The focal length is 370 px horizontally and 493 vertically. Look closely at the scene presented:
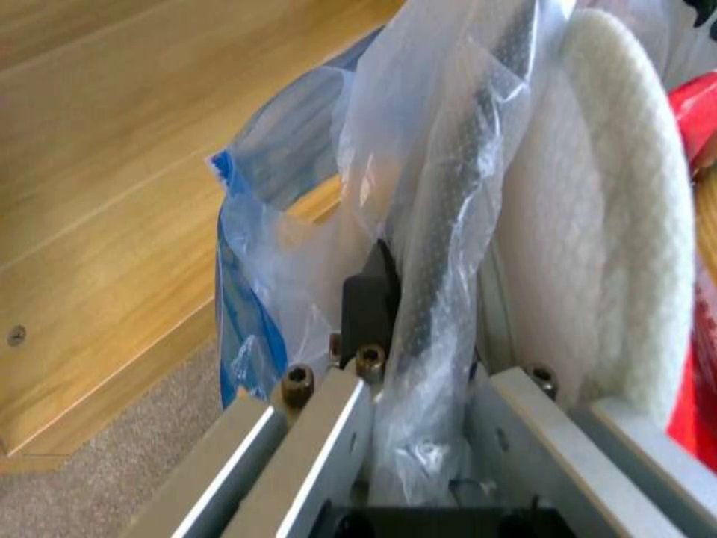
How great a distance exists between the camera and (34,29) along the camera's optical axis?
0.408m

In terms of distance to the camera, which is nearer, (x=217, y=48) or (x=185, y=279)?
(x=185, y=279)

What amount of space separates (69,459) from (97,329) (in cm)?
12.7

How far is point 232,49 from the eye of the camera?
1.457ft

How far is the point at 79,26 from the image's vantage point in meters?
0.418

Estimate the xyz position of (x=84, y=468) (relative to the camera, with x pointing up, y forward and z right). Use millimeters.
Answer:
(-150, 369, -278)

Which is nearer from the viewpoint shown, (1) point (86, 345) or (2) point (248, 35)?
(1) point (86, 345)

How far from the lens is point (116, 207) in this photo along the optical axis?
14.31 inches

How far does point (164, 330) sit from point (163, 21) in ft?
0.960

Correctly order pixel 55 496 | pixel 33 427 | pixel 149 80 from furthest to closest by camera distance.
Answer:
1. pixel 149 80
2. pixel 55 496
3. pixel 33 427

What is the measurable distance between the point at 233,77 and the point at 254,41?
1.97 inches

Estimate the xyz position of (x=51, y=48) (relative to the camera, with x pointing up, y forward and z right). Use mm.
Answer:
(189, 405, -343)

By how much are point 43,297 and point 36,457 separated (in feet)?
0.352

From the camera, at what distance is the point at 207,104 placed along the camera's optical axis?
41.6 cm

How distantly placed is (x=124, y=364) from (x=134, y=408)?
0.302 ft

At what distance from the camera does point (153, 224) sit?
364 mm

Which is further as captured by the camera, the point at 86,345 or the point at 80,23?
the point at 80,23

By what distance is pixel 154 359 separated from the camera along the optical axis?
355 mm

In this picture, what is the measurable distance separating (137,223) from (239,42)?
0.688 feet

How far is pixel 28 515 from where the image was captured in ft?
1.151

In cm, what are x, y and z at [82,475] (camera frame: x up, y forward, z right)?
(-15.5, 36.7, -27.9)

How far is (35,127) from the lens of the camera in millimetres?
374

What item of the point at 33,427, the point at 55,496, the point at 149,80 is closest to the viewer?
the point at 33,427
